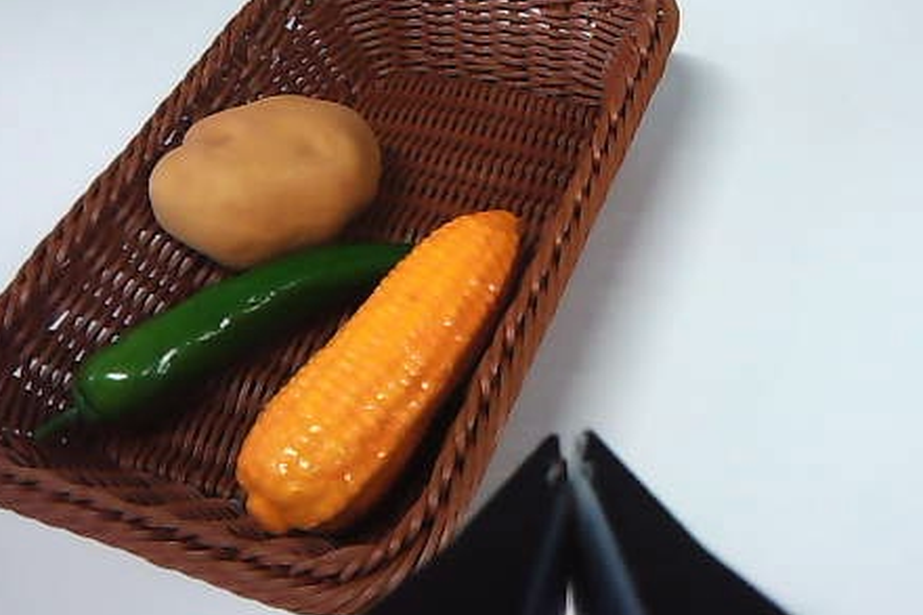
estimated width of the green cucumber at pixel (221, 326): 2.8cm
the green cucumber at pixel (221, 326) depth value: 34.9cm
